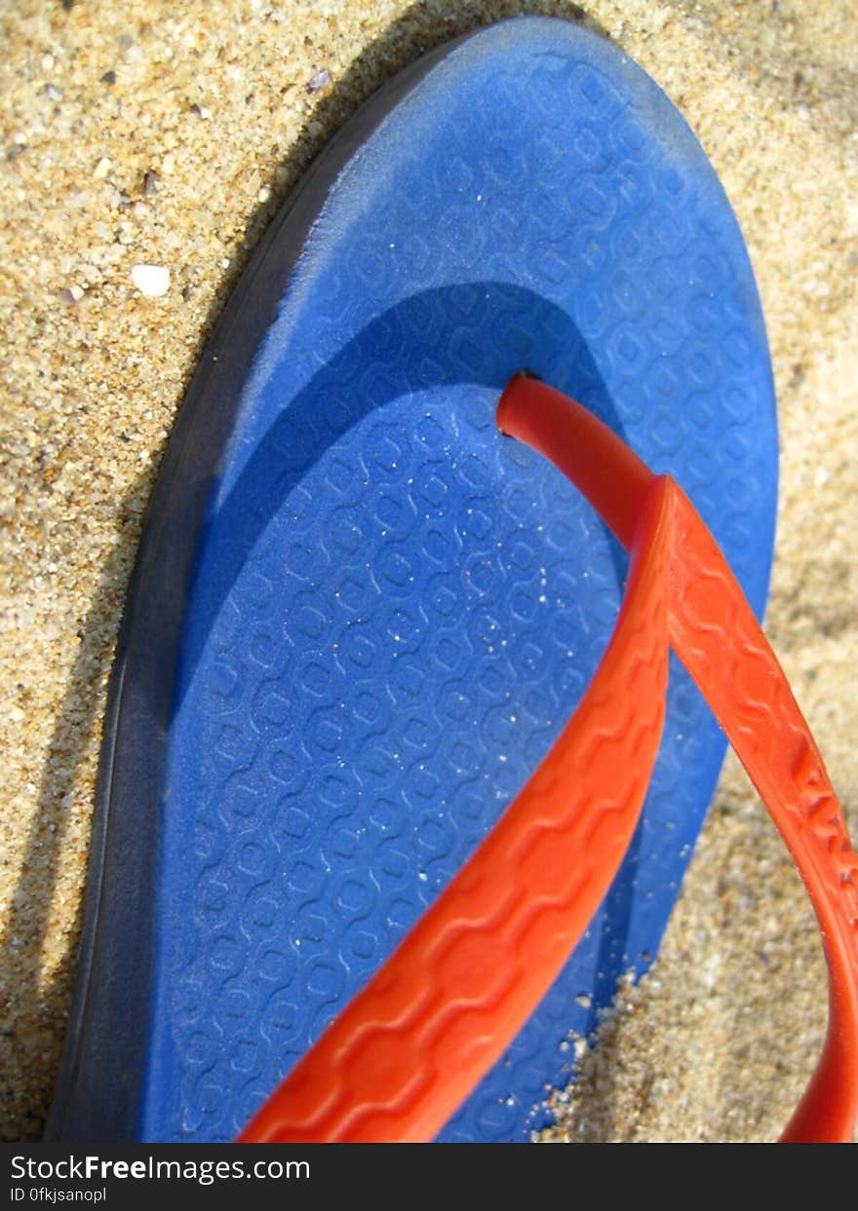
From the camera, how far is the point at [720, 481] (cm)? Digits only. 30.3
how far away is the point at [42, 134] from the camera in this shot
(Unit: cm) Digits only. 23.6
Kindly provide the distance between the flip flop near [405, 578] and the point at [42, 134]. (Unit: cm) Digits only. 8.4
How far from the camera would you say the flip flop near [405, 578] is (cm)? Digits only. 26.7
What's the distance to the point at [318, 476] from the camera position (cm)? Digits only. 25.5
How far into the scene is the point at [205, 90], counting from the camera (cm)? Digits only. 24.6
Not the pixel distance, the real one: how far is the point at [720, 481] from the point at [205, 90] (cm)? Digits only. 11.4
